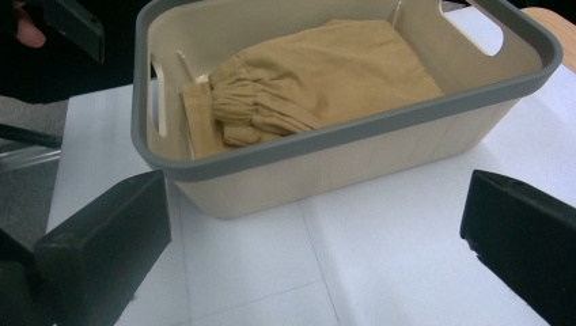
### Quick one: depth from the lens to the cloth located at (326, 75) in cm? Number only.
26.7

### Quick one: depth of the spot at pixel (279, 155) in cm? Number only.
15.9

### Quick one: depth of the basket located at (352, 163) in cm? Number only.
19.8

